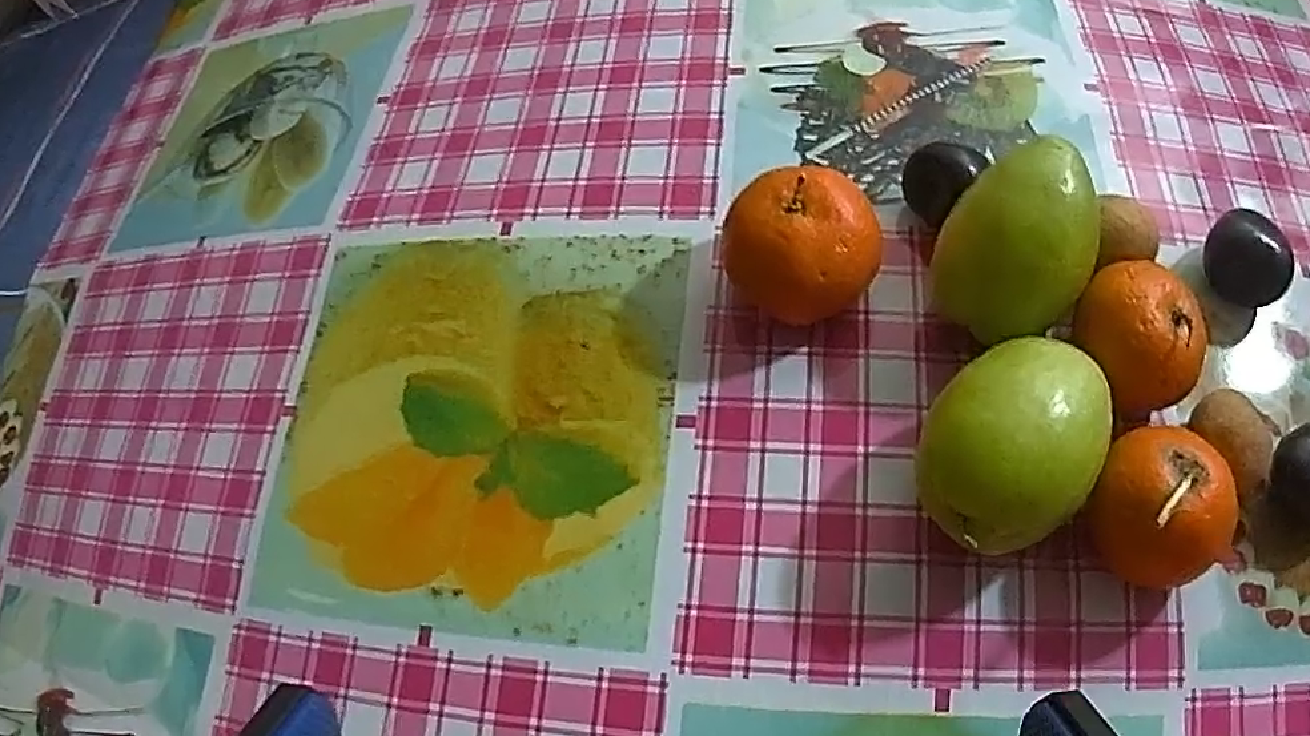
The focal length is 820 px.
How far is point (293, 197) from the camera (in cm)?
25.8
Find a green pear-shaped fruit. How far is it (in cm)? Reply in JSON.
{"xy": [1016, 249], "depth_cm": 17.3}
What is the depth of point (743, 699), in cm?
17.8
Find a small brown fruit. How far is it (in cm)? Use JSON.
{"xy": [1126, 225], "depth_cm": 18.1}
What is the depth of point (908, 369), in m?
0.203
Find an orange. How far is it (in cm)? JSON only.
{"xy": [802, 232], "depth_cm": 18.5}
